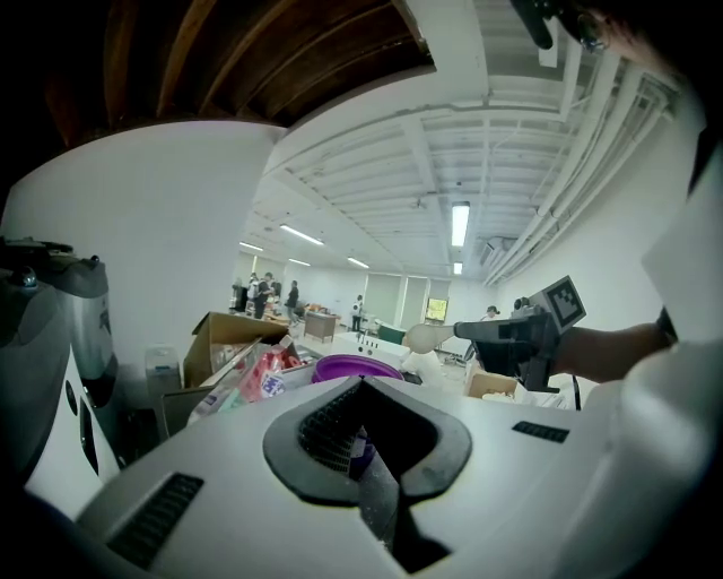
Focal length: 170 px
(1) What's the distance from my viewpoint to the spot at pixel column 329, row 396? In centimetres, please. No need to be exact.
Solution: 8 centimetres
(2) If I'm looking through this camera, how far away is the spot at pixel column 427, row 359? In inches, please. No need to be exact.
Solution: 80 inches
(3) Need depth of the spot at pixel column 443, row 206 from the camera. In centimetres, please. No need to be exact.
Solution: 201 centimetres
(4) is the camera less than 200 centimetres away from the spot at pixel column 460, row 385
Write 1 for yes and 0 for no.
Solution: 0
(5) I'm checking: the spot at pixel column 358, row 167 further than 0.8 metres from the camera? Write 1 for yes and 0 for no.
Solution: 1
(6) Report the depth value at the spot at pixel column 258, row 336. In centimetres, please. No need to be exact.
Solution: 96 centimetres
